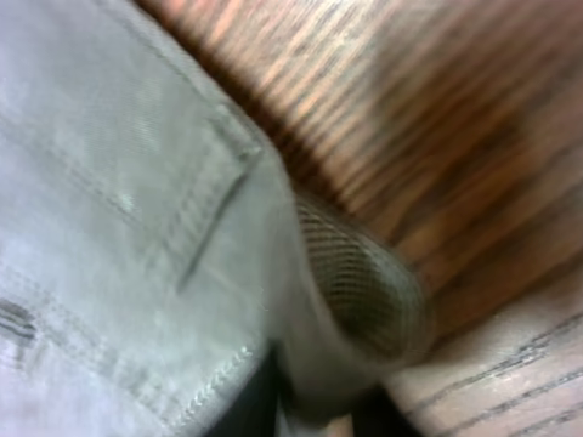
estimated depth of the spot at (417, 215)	7.6 cm
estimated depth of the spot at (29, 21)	8.9 cm
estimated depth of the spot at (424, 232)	7.7 cm
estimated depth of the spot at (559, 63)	5.9 cm
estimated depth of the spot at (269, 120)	8.0 cm
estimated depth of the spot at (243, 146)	8.2 cm
